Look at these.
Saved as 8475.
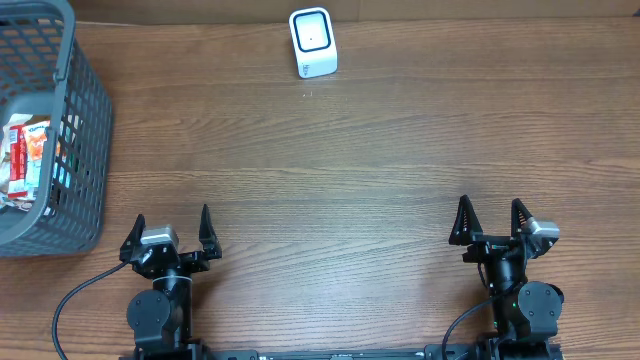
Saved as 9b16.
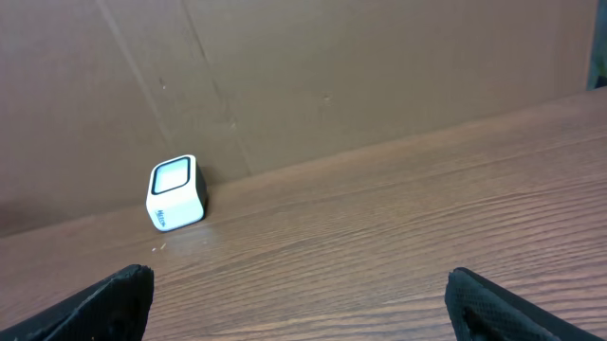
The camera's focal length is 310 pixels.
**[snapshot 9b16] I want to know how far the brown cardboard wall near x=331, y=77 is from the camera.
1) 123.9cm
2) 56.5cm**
2) 56.5cm

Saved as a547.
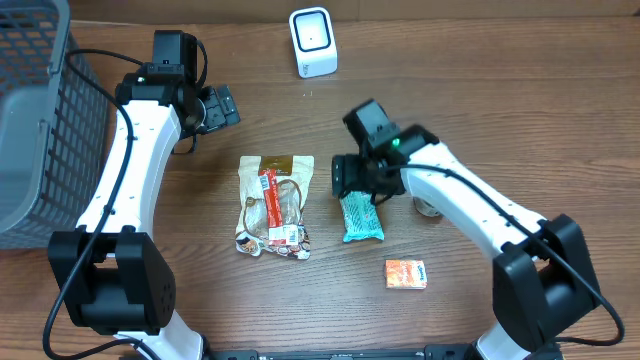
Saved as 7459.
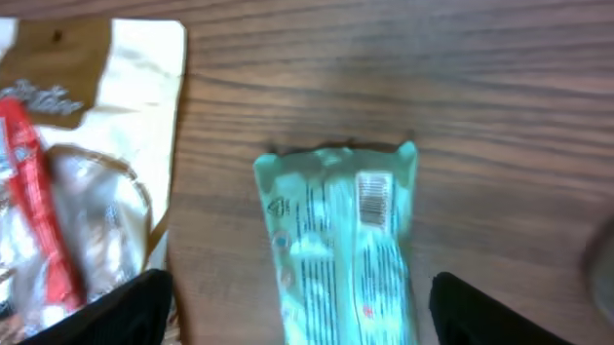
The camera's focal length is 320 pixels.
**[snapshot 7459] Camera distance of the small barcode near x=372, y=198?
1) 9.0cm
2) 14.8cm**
2) 14.8cm

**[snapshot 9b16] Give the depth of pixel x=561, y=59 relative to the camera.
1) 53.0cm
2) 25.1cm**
1) 53.0cm

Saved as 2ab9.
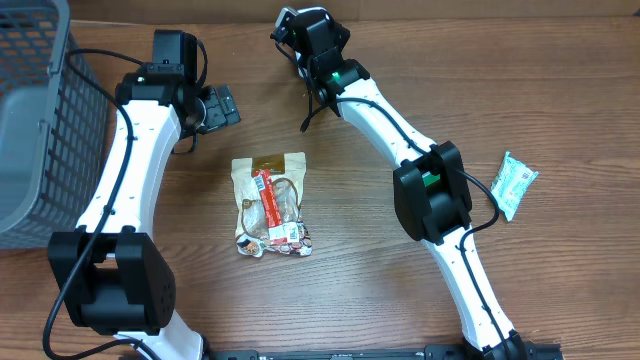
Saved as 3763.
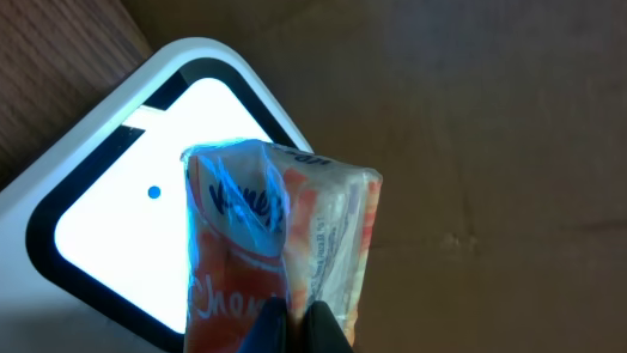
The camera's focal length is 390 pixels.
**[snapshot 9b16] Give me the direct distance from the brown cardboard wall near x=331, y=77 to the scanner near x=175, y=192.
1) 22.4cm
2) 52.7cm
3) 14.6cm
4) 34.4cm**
4) 34.4cm

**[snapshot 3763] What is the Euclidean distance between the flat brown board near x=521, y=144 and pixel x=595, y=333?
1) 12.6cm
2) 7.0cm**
1) 12.6cm

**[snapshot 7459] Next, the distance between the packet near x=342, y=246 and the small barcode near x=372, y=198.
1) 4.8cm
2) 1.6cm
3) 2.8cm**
3) 2.8cm

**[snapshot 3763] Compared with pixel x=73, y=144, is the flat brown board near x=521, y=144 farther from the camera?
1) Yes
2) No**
1) Yes

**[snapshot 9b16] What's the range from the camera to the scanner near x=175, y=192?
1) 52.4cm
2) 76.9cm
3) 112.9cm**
1) 52.4cm

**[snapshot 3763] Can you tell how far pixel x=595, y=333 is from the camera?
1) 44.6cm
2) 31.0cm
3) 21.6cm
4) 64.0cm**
3) 21.6cm

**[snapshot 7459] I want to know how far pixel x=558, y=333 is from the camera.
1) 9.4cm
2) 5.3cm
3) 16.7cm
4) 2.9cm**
3) 16.7cm

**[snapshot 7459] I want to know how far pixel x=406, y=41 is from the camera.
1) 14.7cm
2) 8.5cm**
1) 14.7cm

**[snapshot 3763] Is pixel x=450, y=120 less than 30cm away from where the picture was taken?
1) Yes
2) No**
1) Yes

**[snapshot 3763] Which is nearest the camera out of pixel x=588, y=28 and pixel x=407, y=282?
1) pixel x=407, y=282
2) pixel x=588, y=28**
2) pixel x=588, y=28

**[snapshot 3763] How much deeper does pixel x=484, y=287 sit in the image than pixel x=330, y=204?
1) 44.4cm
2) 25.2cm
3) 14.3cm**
3) 14.3cm

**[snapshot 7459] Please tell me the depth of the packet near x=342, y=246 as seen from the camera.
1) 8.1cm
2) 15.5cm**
2) 15.5cm

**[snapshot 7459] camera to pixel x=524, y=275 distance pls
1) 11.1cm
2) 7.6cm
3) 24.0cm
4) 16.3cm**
4) 16.3cm

